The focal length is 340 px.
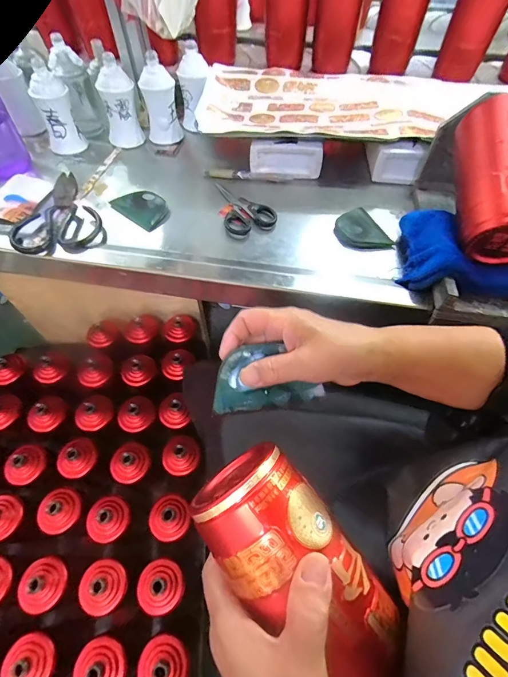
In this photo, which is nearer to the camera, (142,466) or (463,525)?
(463,525)

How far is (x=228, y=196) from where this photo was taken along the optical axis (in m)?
0.500

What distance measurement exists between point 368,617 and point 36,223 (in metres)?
0.551

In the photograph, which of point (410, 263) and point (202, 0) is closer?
point (410, 263)

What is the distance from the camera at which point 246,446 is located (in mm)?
459

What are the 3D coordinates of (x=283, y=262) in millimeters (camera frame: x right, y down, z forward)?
(36, -93, 415)

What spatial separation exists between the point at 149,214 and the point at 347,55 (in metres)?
0.518

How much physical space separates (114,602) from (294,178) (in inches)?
29.72

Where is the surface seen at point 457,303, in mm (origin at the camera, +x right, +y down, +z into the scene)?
(212, -36, 356)

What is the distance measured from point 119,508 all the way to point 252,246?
21.92 inches

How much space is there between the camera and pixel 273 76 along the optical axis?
0.576m

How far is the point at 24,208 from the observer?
477 mm

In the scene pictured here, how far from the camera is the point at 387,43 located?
636 mm

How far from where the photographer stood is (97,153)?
1.886ft

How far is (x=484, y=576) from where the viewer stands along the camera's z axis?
0.173 metres

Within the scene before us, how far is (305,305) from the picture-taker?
0.404m

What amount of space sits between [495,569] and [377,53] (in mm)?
844

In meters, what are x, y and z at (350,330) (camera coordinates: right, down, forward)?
(0.078, -0.007, 0.275)

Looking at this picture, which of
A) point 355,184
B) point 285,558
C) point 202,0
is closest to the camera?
point 285,558

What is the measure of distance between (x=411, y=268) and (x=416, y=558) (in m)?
0.296

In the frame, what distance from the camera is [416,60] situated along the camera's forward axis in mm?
714

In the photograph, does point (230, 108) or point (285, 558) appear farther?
point (230, 108)

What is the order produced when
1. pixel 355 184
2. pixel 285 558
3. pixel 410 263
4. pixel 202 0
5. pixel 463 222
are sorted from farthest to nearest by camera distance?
pixel 202 0 > pixel 355 184 > pixel 410 263 > pixel 463 222 > pixel 285 558
